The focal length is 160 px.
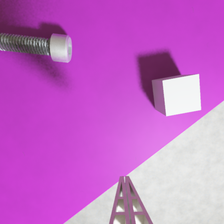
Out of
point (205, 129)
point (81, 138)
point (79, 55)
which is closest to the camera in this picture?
point (79, 55)

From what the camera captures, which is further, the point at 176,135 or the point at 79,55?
the point at 176,135

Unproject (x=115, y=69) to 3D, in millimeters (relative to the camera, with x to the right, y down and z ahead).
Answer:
(5, -58, 215)

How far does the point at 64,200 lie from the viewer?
0.831ft

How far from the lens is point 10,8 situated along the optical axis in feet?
0.640

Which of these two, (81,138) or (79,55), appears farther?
(81,138)

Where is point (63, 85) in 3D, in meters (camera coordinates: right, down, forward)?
(-0.066, -0.036, 0.217)

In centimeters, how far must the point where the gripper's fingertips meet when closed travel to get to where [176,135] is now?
13.9

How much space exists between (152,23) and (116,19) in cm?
4.7

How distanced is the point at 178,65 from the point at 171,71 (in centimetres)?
1.2

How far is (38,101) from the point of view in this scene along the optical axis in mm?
220

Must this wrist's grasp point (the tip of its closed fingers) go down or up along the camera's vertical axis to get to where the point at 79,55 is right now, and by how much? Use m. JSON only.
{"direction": "up", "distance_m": 0.131}

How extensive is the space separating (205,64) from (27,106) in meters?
0.251

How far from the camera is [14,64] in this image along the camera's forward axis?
8.19 inches

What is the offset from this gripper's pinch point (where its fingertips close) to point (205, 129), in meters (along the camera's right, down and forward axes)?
(0.640, 0.067, 0.977)

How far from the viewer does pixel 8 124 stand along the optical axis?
0.224 meters

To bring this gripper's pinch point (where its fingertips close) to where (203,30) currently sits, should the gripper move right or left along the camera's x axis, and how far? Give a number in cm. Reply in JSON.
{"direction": "right", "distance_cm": 11.1}

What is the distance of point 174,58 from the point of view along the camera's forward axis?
0.216 metres

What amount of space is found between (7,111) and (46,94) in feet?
0.194

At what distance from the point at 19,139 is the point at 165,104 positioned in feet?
0.671

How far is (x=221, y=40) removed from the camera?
0.702ft

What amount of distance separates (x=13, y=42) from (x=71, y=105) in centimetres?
9.8

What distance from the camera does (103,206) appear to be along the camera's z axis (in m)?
1.198

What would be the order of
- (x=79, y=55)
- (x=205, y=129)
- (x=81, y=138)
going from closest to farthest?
(x=79, y=55), (x=81, y=138), (x=205, y=129)

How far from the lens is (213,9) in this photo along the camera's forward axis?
206 mm

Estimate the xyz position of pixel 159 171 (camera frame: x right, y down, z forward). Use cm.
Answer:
(34.1, 43.0, 115.9)
